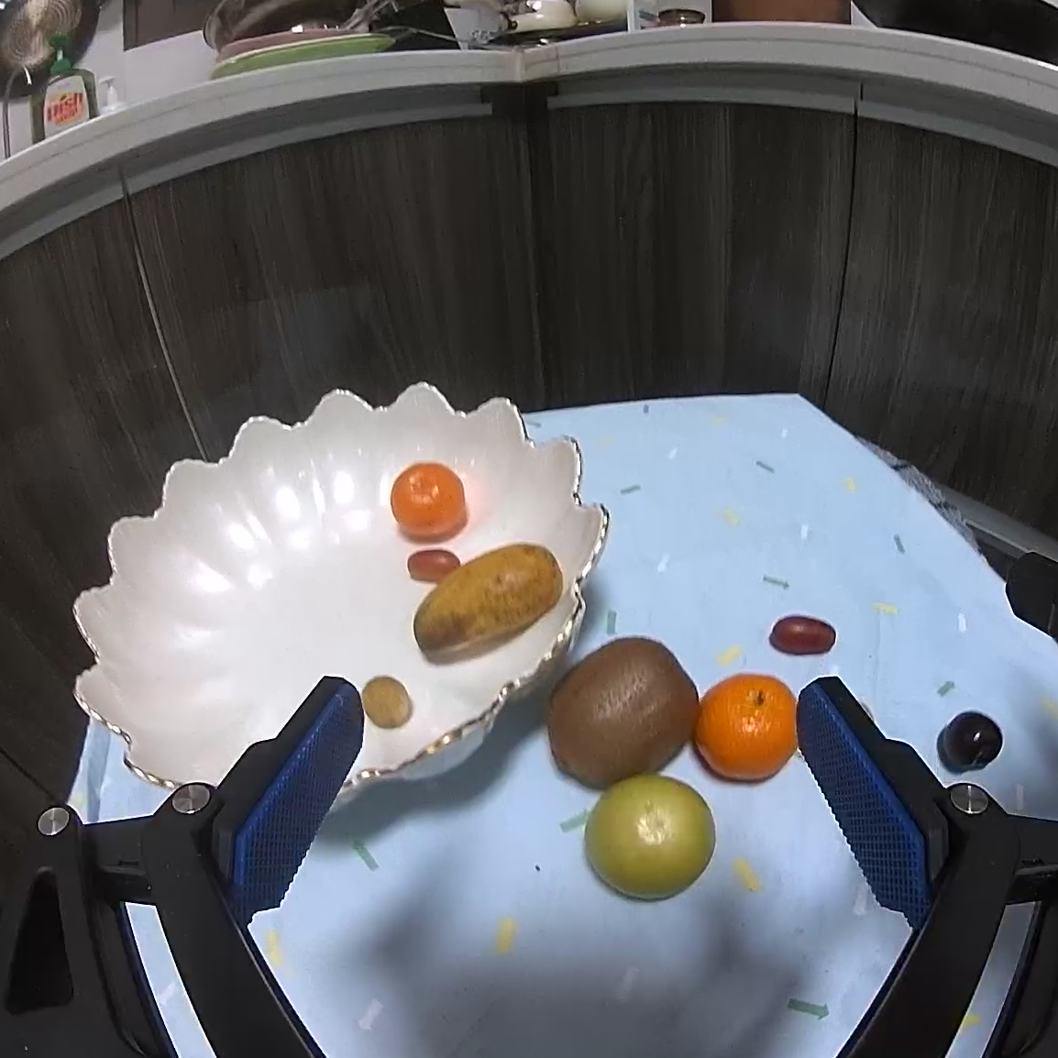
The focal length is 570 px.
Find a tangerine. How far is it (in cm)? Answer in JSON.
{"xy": [746, 714], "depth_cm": 20.9}
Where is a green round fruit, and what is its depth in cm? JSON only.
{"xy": [649, 834], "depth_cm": 16.8}
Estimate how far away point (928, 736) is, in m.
0.22
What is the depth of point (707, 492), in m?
0.38
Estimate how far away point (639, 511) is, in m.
0.36
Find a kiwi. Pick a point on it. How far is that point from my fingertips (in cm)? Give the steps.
Where the fingertips would meet: at (578, 673), depth ≈ 13.1 cm
Kiwi: at (623, 710), depth ≈ 20.5 cm
Forward = object depth − fingertip depth = 20.5 − 13.1 = 7.4 cm
Right of the fingertips ≈ 1.7 cm
Down from the fingertips ≈ 3.5 cm
Straight-line distance = √(forward² + right² + down²) = √(7.4² + 1.7² + 3.5²) = 8.4 cm
